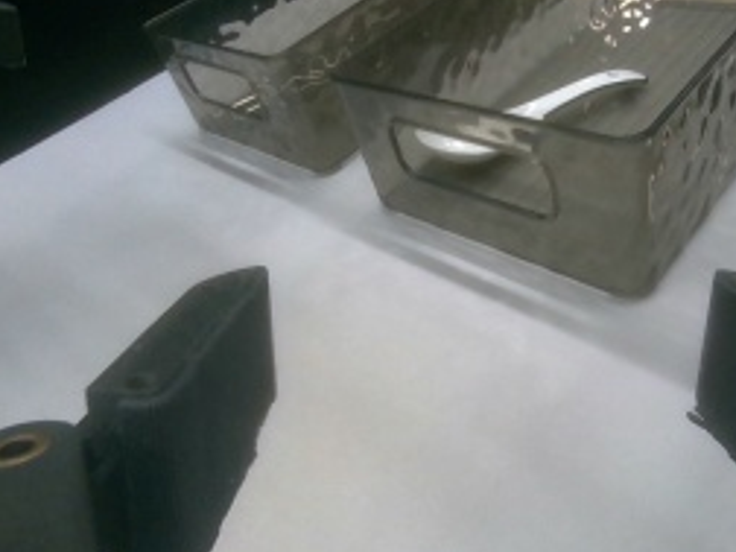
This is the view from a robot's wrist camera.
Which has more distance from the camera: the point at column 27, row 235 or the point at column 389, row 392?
the point at column 27, row 235
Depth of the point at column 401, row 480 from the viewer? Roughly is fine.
Around 218 millimetres.
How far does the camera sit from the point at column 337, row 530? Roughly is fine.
About 213 millimetres from the camera.
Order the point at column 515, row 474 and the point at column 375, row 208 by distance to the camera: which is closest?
The point at column 515, row 474 is closer.
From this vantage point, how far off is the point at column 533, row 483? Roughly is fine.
Roughly 202 millimetres.
